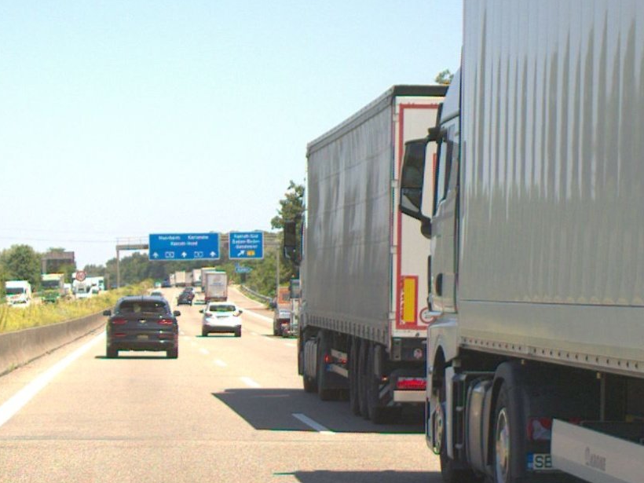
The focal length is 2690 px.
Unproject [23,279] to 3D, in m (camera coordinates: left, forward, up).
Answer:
(6.98, 62.72, -0.88)

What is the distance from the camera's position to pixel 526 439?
18040 millimetres

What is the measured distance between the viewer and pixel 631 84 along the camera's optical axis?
14474mm

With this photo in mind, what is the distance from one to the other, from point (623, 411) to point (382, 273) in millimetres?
18663

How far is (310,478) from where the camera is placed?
2279cm

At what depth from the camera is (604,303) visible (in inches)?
596

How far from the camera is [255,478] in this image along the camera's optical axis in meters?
22.7

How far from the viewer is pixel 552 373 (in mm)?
17239

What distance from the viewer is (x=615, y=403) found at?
1662cm

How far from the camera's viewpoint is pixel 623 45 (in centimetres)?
1470

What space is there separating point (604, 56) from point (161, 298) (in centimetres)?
5764

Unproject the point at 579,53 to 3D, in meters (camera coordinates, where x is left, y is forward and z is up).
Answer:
(-1.54, 16.28, 1.12)

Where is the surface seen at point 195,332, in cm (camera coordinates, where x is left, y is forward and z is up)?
(339, 7216, -243)

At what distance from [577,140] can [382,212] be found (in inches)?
774

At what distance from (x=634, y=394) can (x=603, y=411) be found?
0.24 meters

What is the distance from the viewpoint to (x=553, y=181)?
17.2 meters
